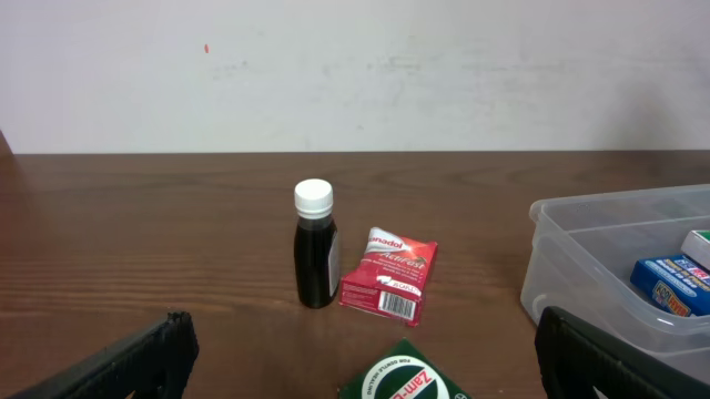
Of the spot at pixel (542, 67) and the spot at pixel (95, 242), the spot at pixel (95, 242) is lower.
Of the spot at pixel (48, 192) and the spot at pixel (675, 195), the spot at pixel (675, 195) is higher.
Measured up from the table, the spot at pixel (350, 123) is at 5 cm.
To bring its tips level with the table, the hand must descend 17 cm.
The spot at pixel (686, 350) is 7 cm above the table.
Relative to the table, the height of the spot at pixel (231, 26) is 20 cm.
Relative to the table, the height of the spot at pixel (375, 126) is 5 cm.
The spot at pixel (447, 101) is 9 cm above the table.
